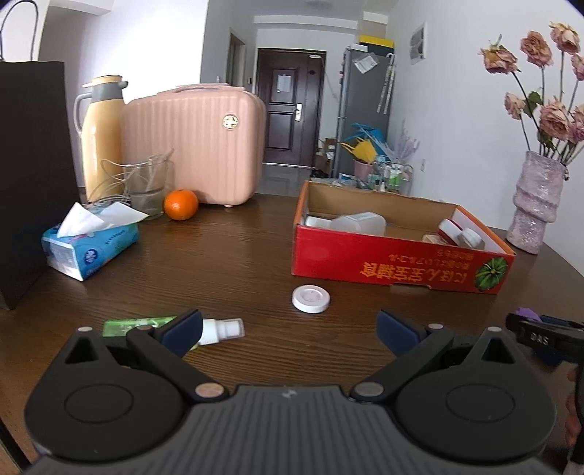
**Find the distance between pixel [286, 66] and the camera.
(1) 950.5 centimetres
(2) 394.7 centimetres
(3) 254.3 centimetres
(4) 612.5 centimetres**
2

**Compared with pixel [392, 72], is pixel [75, 231] closer to the camera?
(1) Yes
(2) No**
1

**how far apart pixel [75, 231] and pixel [135, 191]
(1) 20.0 centimetres
(2) 30.7 centimetres**
1

**How far is pixel [135, 191] from where the picture was taken?
(1) 45.3 centimetres
(2) 145.1 centimetres
(3) 81.1 centimetres
(4) 25.3 centimetres**
1

